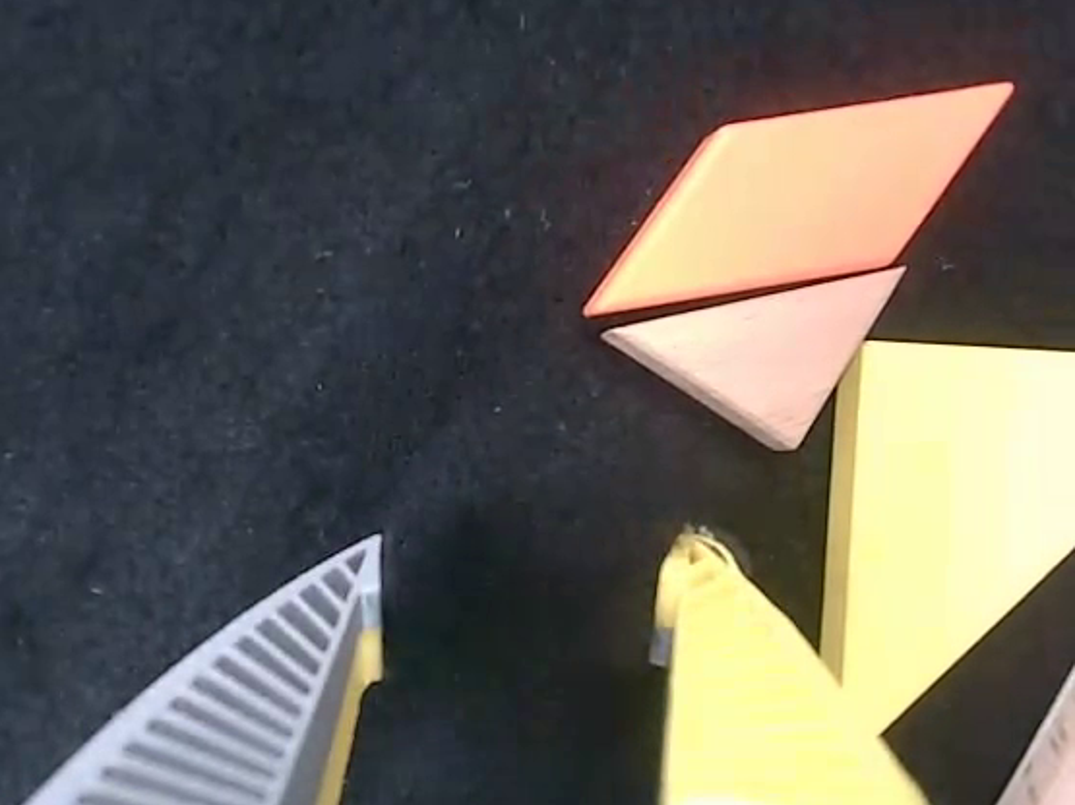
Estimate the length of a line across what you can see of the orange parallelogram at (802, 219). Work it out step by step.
Actual size: about 2.5 cm
Opposite edges: (785, 116), (812, 279)
Size in pixels = sqrt((812 - 785)^2 + (279 - 116)^2) = 165 px
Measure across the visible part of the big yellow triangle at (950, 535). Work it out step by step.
Actual size: about 5.1 cm
Opposite edges: (943, 672), (961, 347)
Size in pixels = sqrt((961 - 943)^2 + (672 - 347)^2) = 325 px
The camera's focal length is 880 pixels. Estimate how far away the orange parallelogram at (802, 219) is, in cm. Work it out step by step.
Distance from the camera = focal length * actual size / size in pixels = 880 * 2.5 / 165 = 13.3 cm
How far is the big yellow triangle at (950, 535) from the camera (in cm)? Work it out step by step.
Distance from the camera = focal length * actual size / size in pixels = 880 * 5.1 / 325 = 13.8 cm
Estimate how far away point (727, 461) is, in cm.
14.4
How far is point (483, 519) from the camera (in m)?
0.14
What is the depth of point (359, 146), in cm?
13.8
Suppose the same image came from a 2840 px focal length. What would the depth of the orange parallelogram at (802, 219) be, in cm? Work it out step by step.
Distance from the camera = focal length * actual size / size in pixels = 2840 * 2.5 / 165 = 43.0 cm
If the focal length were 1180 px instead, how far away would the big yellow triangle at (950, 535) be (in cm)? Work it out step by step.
Distance from the camera = focal length * actual size / size in pixels = 1180 * 5.1 / 325 = 18.5 cm
